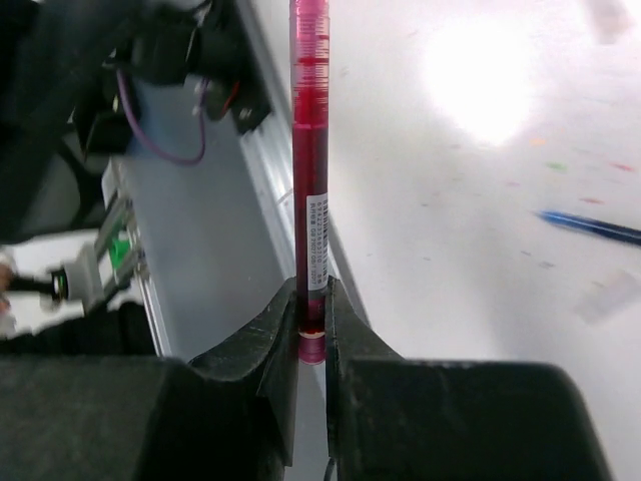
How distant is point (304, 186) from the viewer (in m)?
0.105

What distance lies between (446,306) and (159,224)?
0.599 m

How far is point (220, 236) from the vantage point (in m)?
0.593

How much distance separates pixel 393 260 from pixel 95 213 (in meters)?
1.332

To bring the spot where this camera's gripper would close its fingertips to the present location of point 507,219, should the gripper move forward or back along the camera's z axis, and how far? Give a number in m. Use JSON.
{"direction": "forward", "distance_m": 0.148}

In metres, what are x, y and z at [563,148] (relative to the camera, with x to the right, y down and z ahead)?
(0.160, -0.061, 0.266)

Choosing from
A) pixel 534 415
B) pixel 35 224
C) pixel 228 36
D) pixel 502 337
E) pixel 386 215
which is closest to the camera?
pixel 534 415

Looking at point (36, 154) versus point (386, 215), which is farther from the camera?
point (386, 215)

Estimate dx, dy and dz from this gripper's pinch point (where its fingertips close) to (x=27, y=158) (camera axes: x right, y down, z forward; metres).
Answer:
(-0.112, -0.049, 0.002)

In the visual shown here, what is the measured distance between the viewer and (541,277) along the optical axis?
0.927ft

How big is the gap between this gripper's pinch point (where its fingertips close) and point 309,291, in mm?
31

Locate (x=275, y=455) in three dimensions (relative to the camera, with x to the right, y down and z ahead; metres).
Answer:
(-0.009, 0.039, 0.071)

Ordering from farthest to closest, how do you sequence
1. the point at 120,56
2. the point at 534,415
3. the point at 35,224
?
the point at 35,224 → the point at 120,56 → the point at 534,415

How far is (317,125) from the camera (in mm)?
99

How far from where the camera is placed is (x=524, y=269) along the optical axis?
0.291 meters

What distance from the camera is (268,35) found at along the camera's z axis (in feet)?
1.572

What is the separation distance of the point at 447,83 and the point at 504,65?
4.6cm

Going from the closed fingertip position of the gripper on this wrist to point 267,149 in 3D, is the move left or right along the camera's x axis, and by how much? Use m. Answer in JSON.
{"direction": "left", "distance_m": 0.070}

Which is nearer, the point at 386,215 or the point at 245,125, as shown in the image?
the point at 386,215

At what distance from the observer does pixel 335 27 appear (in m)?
0.402

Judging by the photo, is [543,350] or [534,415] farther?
[543,350]

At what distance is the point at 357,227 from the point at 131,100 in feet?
1.979

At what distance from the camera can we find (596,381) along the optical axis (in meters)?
0.264

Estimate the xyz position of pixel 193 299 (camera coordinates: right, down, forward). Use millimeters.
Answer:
(-231, 105, 676)

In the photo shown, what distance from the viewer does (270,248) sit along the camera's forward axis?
506 mm

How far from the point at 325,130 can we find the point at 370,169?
0.951 ft

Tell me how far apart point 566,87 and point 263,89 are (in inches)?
13.03
